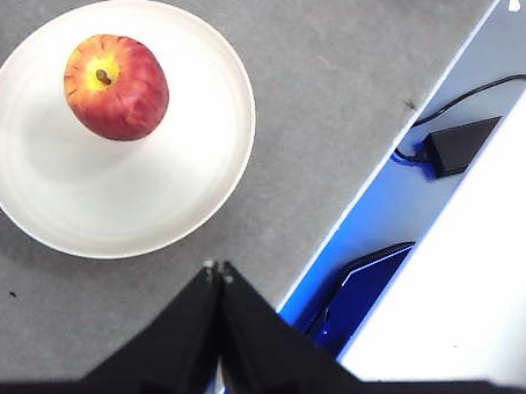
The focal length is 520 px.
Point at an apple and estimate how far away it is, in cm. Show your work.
Pixel: (115, 86)
Endpoints: (64, 81), (169, 94)
Apparent size = √((169 - 64)² + (94 - 81)²) = 106 px
Real size ≈ 6.9 cm
Depth = focal length × real size / apparent size = 520 × 6.9 / 106 = 33.8 cm
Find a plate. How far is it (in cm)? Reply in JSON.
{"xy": [95, 196], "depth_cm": 38.2}
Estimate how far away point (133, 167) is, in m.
0.39
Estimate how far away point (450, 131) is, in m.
1.06
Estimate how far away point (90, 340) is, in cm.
35.8
